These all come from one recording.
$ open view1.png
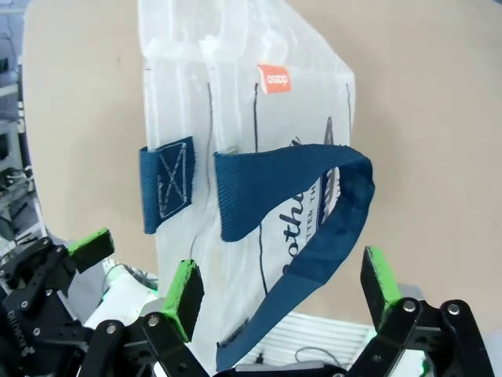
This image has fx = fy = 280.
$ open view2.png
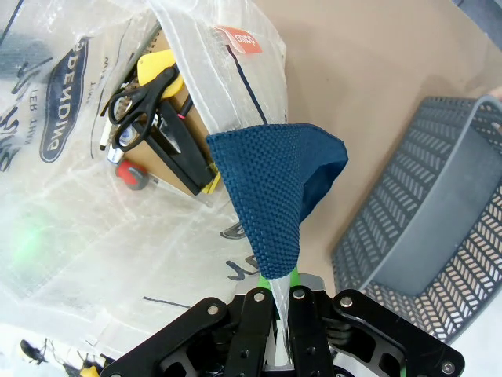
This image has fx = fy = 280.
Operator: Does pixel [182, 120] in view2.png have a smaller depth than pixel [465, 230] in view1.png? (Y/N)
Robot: Y
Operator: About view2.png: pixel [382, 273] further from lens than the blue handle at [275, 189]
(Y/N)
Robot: Y
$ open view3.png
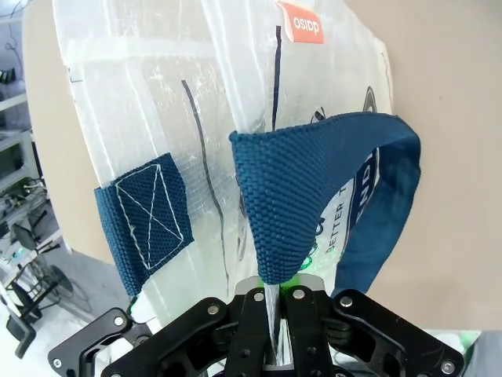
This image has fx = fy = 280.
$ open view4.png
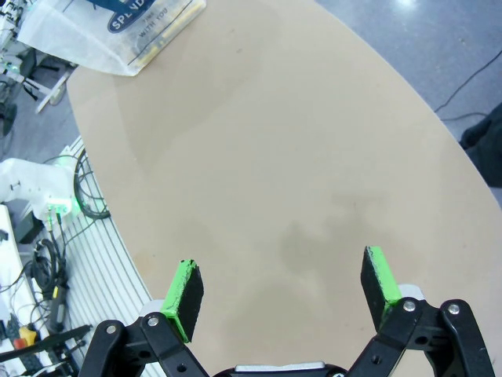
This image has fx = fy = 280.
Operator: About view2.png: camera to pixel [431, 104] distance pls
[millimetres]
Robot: 289mm
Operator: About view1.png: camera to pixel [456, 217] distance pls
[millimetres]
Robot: 365mm
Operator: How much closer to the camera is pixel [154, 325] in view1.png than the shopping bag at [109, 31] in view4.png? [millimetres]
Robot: 357mm
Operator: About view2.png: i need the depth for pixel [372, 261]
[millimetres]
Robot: 277mm
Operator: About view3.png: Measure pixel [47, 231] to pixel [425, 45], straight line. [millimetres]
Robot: 2432mm
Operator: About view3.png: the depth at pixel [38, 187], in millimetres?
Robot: 1537mm
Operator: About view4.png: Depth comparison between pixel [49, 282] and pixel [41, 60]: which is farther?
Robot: pixel [41, 60]
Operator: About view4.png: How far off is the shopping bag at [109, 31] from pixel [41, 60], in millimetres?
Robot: 1903mm
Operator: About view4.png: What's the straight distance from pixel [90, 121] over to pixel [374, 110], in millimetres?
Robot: 615mm
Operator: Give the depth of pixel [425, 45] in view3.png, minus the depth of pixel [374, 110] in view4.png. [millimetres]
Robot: -185mm
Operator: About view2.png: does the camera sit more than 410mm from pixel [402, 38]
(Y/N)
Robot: N
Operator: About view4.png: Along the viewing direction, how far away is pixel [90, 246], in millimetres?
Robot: 713mm
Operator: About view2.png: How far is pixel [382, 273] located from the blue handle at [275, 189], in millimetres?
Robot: 411mm
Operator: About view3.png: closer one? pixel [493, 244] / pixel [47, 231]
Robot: pixel [493, 244]
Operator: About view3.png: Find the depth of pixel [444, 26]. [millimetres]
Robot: 231mm
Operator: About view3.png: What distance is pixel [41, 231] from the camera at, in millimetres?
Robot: 1849mm
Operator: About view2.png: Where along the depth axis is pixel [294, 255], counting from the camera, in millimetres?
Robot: 97mm
